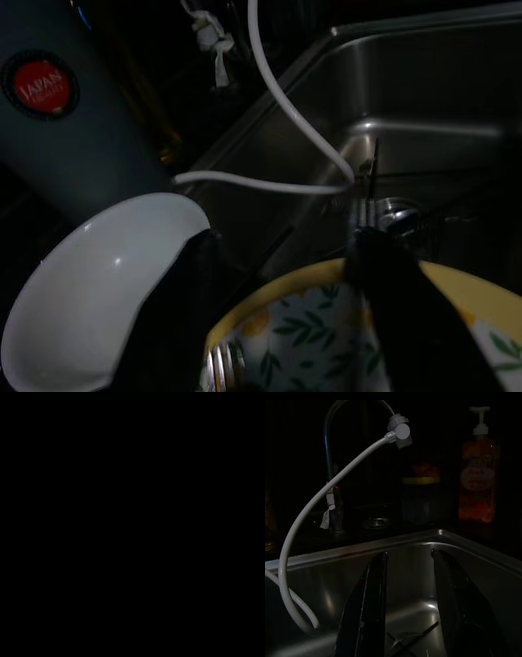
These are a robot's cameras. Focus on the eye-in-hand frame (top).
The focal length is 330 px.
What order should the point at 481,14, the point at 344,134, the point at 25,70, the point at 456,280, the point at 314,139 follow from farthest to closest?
the point at 344,134 → the point at 481,14 → the point at 314,139 → the point at 25,70 → the point at 456,280

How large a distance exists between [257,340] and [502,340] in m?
0.114

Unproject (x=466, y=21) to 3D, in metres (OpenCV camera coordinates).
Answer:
(0.283, -0.240, 0.455)

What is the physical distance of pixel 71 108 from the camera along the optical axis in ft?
0.848

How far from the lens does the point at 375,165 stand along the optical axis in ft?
1.894

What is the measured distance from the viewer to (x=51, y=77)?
0.242 metres

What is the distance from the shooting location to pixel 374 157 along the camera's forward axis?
0.593 metres

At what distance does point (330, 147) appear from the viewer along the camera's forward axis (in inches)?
12.60

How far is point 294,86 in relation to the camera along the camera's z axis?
47.4 centimetres

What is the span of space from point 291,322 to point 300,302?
0.46 inches

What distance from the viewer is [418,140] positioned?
0.592 meters

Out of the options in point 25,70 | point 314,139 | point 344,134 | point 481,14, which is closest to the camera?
point 25,70

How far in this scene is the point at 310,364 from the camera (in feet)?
0.545

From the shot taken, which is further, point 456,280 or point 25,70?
point 25,70

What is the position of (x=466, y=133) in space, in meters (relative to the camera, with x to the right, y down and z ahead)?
(0.347, -0.105, 0.559)

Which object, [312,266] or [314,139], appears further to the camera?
[314,139]

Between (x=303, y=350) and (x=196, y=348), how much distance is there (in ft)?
0.377

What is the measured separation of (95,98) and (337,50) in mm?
393

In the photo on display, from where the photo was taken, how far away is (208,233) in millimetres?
104

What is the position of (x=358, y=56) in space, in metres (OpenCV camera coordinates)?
(0.159, -0.230, 0.549)

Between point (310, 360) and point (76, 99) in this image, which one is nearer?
point (310, 360)

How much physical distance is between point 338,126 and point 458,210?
0.809ft

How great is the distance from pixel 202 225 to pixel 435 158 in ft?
1.555
